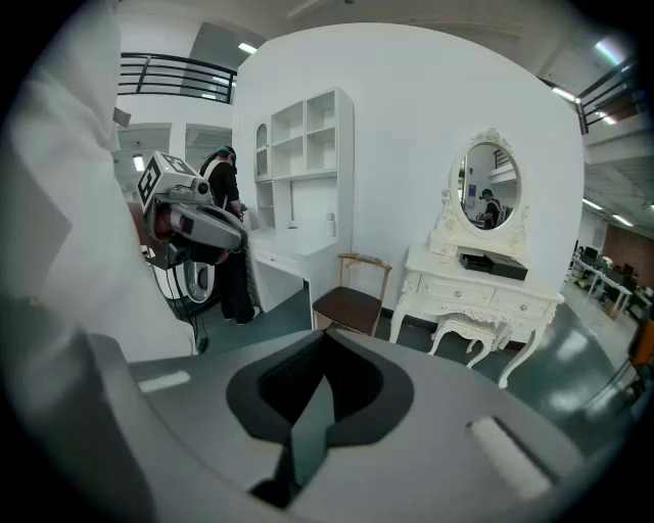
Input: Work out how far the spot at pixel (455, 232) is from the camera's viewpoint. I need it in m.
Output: 0.879 m.
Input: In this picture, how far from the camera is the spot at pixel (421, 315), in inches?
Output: 48.9 in.
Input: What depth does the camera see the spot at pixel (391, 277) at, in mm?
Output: 1293 mm.
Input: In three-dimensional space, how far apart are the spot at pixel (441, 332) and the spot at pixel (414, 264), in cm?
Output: 57.2 cm.
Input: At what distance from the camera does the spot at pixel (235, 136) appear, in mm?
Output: 1808 mm.
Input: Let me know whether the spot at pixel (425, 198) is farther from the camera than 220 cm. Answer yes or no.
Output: No.
